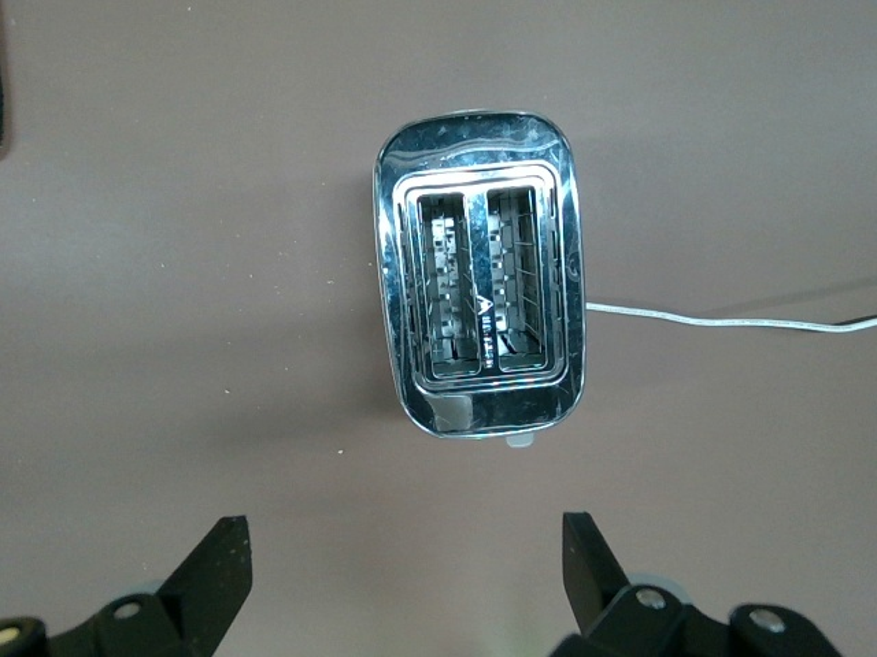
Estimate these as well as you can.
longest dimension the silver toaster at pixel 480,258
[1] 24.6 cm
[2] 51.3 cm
1
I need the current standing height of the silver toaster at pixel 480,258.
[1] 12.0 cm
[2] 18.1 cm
2
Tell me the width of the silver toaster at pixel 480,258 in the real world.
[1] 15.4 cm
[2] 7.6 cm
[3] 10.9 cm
1
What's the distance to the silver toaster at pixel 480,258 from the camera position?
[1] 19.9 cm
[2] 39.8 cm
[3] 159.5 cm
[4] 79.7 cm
2
